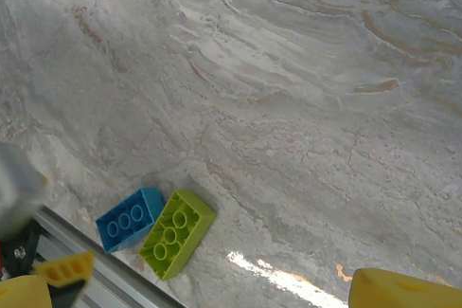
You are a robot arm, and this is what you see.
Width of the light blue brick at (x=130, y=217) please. 3.6 centimeters
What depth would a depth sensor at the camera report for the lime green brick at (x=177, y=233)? 27.6 centimeters
